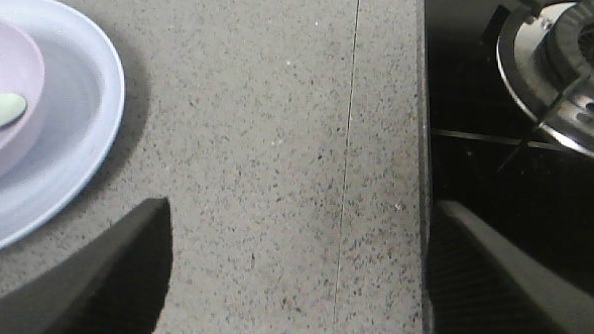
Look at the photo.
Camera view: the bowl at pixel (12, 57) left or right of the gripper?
left
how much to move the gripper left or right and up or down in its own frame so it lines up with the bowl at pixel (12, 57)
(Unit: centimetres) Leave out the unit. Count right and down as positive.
[-20.3, 2.3]
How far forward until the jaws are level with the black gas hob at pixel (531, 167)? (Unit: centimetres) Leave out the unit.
22.4
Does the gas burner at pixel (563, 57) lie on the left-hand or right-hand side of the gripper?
right
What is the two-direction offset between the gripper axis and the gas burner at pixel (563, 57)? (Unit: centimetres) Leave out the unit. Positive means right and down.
[20.1, 3.1]
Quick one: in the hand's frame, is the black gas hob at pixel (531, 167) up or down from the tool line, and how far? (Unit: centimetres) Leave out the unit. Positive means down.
10.0
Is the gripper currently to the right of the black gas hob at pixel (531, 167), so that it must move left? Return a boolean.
false
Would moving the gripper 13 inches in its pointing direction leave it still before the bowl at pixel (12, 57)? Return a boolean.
false
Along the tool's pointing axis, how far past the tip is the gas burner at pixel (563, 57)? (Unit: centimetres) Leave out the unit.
27.2
